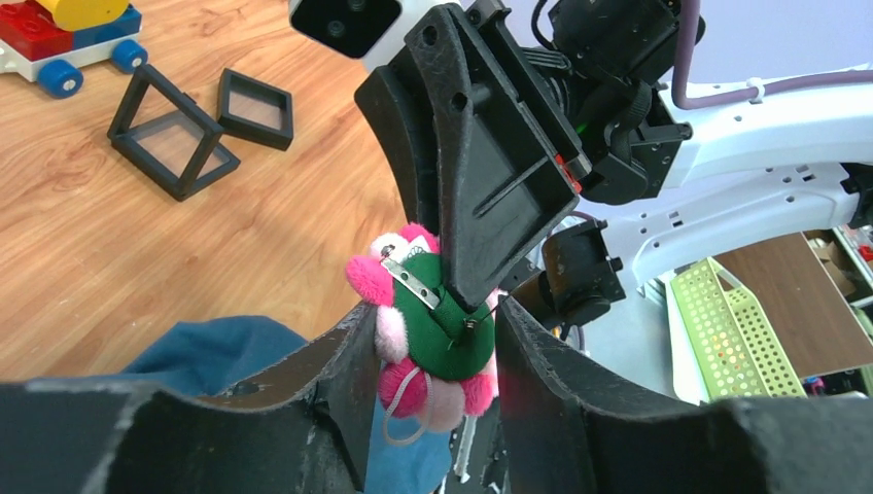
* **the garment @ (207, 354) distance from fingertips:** 16.6 cm
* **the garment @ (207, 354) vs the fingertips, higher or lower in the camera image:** lower
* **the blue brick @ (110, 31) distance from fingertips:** 39.7 cm
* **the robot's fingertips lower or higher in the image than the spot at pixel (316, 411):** higher
